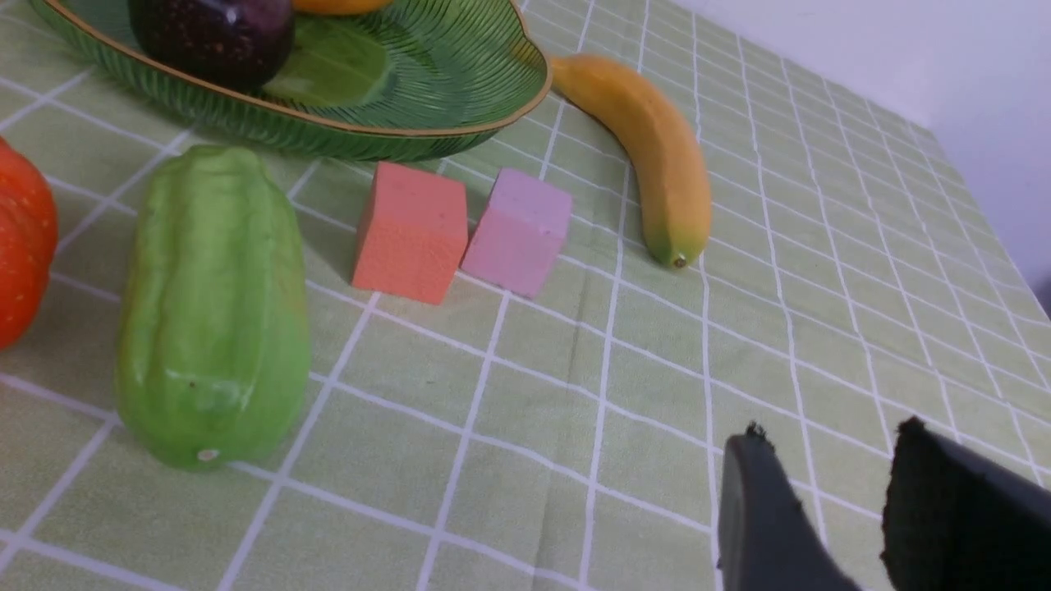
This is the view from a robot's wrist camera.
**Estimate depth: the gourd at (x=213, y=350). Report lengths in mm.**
189 millimeters from the camera.

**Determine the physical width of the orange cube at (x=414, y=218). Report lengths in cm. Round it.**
4 centimeters wide.

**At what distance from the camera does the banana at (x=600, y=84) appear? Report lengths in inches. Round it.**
The camera is 18 inches from the banana at (x=600, y=84).

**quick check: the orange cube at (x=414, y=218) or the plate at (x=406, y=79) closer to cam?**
The orange cube, it seems.

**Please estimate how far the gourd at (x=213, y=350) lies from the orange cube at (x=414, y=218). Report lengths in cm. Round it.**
Approximately 10 centimeters.

